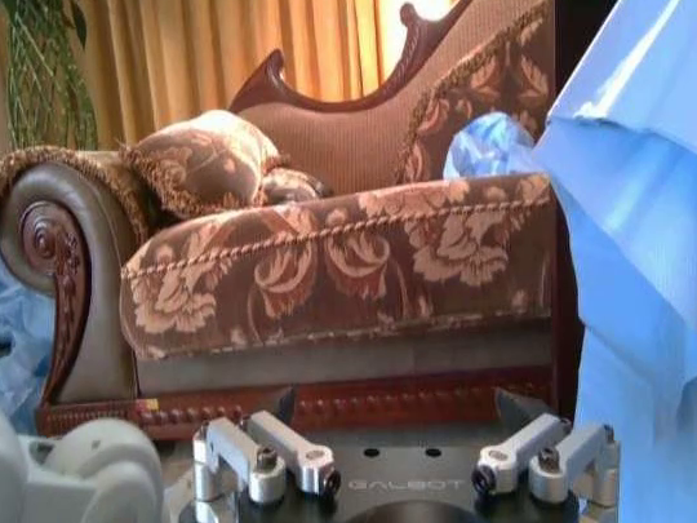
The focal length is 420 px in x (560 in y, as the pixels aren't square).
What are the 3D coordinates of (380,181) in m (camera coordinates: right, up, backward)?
(0.127, 0.239, -1.667)

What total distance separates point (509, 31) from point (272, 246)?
105.8 cm

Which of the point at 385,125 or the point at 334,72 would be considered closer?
the point at 385,125

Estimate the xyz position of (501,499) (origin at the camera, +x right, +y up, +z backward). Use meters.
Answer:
(0.050, -0.058, -0.133)

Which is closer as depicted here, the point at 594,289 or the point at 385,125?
the point at 594,289

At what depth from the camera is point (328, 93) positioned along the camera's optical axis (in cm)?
242.8

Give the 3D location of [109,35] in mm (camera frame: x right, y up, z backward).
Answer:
(-1417, 1005, -2548)

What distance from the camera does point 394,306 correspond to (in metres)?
0.841

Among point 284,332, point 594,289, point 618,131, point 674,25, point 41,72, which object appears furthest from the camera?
point 41,72

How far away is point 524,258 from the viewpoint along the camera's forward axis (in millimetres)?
805

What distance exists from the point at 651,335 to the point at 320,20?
2.407 m

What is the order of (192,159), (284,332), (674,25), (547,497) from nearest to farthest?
(547,497)
(674,25)
(284,332)
(192,159)

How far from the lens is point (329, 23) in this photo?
92.67 inches

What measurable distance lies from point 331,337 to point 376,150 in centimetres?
93.5

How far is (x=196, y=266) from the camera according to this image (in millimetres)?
906

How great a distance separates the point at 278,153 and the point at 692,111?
1596mm

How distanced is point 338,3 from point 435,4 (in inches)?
20.84

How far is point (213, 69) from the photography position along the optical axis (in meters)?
2.536

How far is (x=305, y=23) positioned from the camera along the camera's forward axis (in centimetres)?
238.2

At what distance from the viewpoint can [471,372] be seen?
36.82 inches

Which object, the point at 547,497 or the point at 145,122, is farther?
the point at 145,122

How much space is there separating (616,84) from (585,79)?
0.035m

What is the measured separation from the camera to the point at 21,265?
3.328 ft
